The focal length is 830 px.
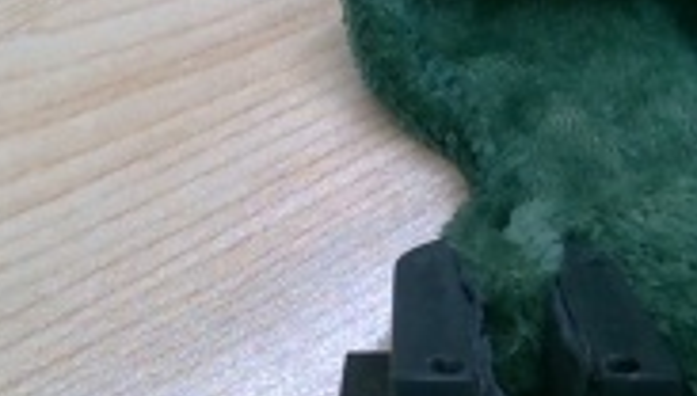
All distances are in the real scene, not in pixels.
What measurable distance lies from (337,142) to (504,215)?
0.04 m

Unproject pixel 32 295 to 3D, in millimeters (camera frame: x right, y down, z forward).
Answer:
(-42, 13, 114)

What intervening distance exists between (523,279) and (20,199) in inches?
2.86

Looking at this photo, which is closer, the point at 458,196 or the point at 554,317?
the point at 554,317

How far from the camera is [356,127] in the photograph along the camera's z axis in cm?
12.6

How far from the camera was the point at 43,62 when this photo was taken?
12.9 centimetres

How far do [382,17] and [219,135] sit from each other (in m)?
0.03

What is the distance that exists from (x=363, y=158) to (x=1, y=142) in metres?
0.05

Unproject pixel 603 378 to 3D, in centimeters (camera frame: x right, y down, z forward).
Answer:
(2.2, 1.6, 6.9)

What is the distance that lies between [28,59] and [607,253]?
0.09m

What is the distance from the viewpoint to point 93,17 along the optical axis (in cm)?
13.3

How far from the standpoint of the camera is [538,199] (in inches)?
3.76

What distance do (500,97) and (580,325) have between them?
0.126ft

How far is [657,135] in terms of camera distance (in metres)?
0.10

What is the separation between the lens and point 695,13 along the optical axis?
0.370 ft

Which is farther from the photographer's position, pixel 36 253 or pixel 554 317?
pixel 36 253

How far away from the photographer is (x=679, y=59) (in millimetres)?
109

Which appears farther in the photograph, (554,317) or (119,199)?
(119,199)

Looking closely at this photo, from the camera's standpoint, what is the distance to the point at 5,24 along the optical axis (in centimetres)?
13.2

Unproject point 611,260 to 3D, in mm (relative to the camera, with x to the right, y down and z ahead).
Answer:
(28, 7, 86)

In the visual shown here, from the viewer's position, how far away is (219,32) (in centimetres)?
13.2
